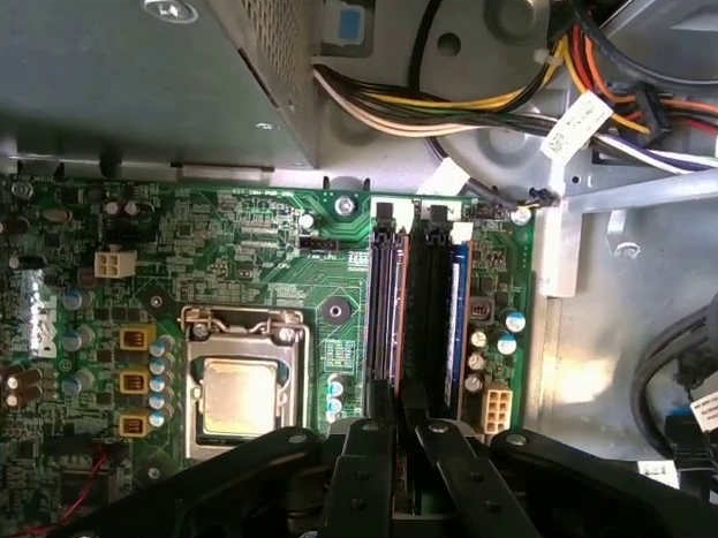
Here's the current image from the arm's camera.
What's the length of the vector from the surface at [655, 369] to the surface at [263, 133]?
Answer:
19.1 centimeters
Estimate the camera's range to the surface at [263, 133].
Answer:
12.7 centimeters
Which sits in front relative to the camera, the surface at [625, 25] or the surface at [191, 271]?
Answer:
The surface at [625, 25]
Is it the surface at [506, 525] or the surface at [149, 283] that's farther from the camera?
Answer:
The surface at [149, 283]
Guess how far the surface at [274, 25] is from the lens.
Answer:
9.6 centimeters
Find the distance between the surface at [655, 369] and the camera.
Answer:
19.8 centimeters
